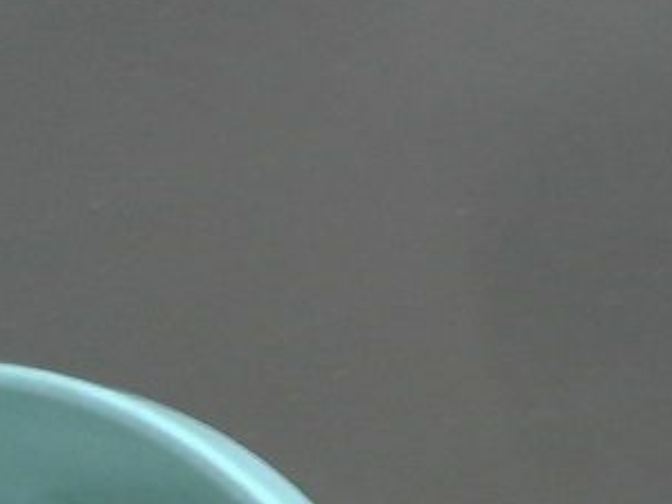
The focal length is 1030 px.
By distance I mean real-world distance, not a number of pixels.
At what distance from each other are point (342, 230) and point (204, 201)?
4.0 centimetres

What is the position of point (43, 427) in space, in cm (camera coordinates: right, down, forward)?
(-4.9, 3.0, 17.6)

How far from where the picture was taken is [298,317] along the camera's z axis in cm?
27.9

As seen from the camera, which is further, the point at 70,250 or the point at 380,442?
the point at 70,250

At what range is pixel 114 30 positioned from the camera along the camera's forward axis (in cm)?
29.6

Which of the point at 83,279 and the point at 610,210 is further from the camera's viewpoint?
the point at 83,279

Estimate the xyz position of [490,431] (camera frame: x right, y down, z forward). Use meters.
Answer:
(0.040, 0.046, 0.266)

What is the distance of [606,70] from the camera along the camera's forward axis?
10.33 inches

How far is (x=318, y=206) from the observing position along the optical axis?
279mm

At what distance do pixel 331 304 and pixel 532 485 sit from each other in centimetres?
7.0

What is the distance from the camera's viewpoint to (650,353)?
25.7 cm

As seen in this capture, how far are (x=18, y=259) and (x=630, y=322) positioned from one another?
0.17m

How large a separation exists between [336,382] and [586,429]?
0.07 m

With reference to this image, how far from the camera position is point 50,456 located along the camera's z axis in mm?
178

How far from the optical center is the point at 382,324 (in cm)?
27.3

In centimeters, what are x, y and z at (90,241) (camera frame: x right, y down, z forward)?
(-7.0, -0.3, 29.5)

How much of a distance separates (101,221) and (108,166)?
0.02m

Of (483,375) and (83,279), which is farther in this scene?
(83,279)

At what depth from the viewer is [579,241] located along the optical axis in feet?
0.86

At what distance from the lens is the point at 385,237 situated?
10.80 inches
